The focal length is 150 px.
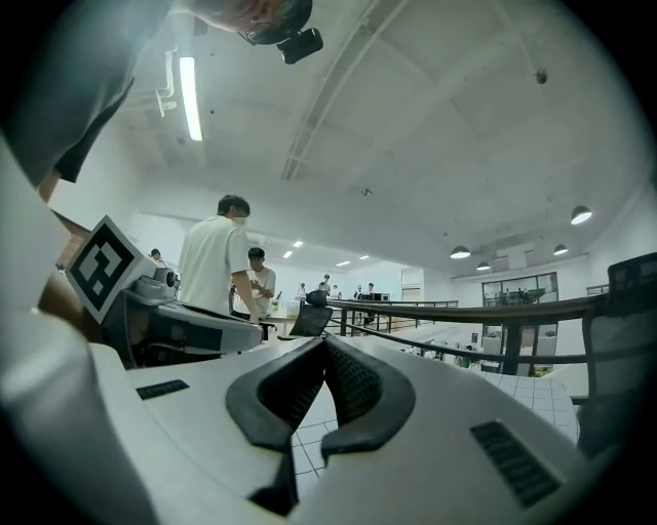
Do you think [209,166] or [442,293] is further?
[442,293]

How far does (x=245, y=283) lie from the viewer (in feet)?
2.77

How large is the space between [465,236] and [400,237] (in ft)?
7.66

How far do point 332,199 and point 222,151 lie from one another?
2.46 meters

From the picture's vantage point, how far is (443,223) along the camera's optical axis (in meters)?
3.77

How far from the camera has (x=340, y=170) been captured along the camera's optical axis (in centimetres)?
288.7

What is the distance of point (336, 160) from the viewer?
8.679 feet

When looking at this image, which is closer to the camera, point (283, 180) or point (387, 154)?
point (387, 154)

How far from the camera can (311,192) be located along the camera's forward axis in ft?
10.56

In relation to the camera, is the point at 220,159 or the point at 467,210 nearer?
the point at 220,159

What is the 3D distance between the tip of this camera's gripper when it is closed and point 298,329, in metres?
1.62

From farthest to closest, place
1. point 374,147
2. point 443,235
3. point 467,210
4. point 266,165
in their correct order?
1. point 443,235
2. point 467,210
3. point 266,165
4. point 374,147

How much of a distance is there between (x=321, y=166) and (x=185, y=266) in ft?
9.51

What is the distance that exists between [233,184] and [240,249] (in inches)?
105.05

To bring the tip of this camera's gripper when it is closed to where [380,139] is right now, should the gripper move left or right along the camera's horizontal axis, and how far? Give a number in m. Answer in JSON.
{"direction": "right", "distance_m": 0.837}

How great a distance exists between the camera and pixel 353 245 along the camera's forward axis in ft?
11.71

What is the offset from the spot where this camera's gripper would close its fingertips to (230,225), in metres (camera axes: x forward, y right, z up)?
(0.761, -0.616, 0.272)

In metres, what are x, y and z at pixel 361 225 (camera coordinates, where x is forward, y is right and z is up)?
(3.653, 0.777, 0.842)

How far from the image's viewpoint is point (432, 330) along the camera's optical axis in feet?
14.22

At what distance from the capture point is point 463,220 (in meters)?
3.46

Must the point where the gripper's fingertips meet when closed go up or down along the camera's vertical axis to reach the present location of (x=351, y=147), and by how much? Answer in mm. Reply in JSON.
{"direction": "up", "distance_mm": 2004}

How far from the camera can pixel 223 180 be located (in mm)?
2540

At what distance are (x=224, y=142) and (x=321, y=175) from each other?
1.99 m

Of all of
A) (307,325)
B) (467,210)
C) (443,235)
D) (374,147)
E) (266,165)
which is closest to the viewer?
(307,325)

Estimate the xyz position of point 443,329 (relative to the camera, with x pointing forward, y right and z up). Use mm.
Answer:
(4658, 4188, -2565)

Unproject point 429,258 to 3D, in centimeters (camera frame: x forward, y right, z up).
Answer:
(448.2, 320.4, 3.0)

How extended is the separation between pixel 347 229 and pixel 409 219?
80.81 inches
